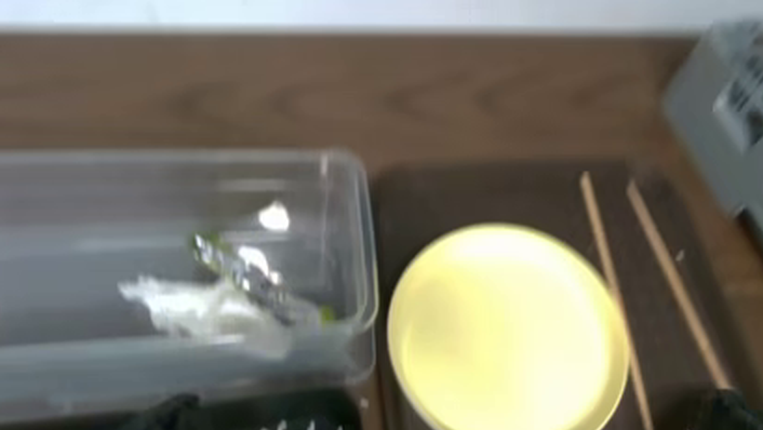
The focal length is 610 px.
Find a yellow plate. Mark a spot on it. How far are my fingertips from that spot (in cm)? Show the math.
Where the fingertips would meet: pixel (444, 423), depth ≈ 9.5 cm
Yellow plate: pixel (505, 321), depth ≈ 47.5 cm
Forward = object depth − fingertip depth = 47.5 − 9.5 = 38.0 cm
Right of the fingertips ≈ 4.4 cm
Down from the fingertips ≈ 5.4 cm
Distance = √(forward² + right² + down²) = √(38.0² + 4.4² + 5.4²) = 38.6 cm
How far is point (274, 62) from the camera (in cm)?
58.9
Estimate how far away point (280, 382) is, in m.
0.416
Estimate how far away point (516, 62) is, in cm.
65.1
